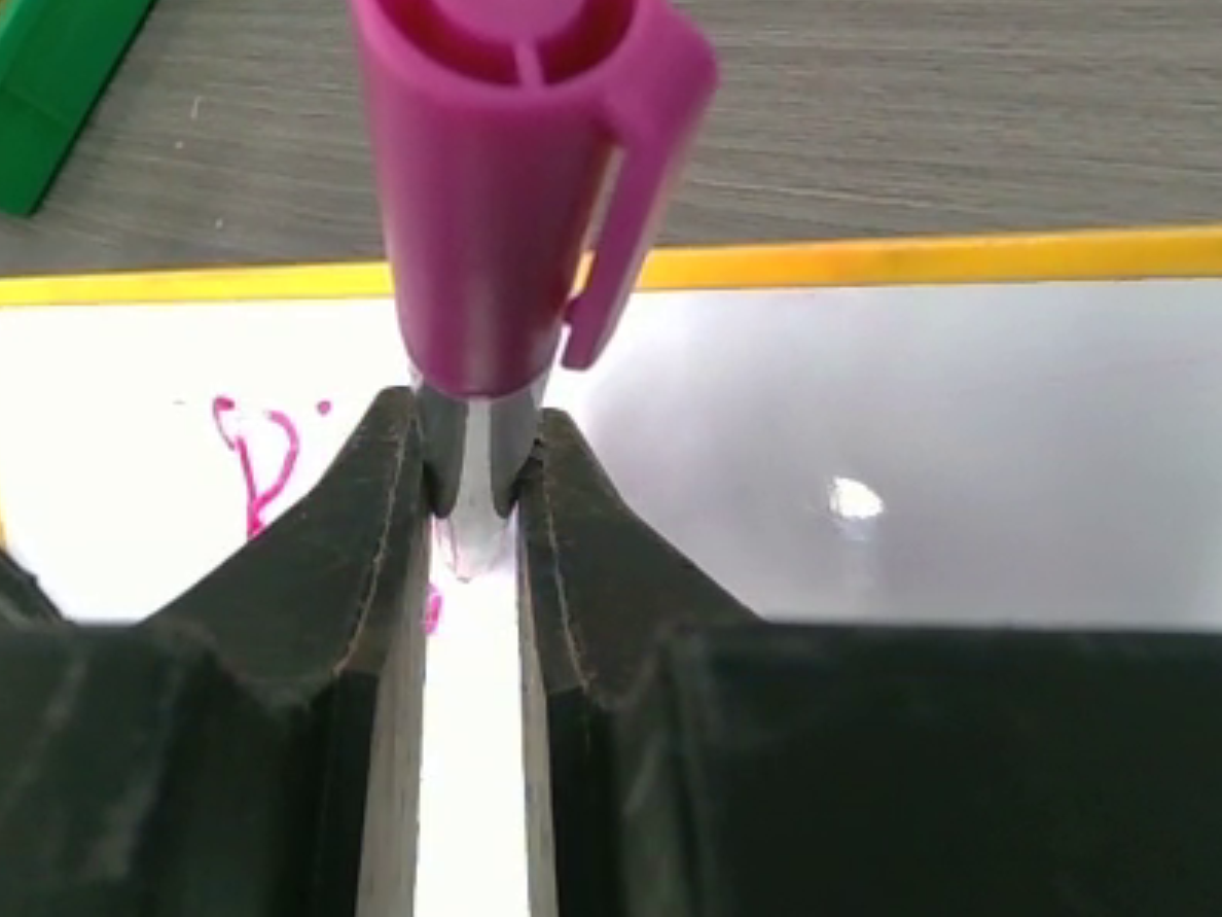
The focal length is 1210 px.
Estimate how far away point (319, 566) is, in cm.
9.1
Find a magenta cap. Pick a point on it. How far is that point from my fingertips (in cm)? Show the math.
Where the fingertips would meet: at (475, 432), depth ≈ 14.9 cm
Magenta cap: at (532, 57), depth ≈ 5.7 cm
Ahead = object depth - fingertip depth = 5.7 - 14.9 = -9.2 cm
Right of the fingertips ≈ 0.4 cm
Down from the fingertips ≈ -2.9 cm
Straight-line distance = √(ahead² + right² + down²) = √((-9.2)² + 0.4² + (-2.9)²) = 9.7 cm
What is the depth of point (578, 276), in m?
0.080
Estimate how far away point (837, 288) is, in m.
0.159
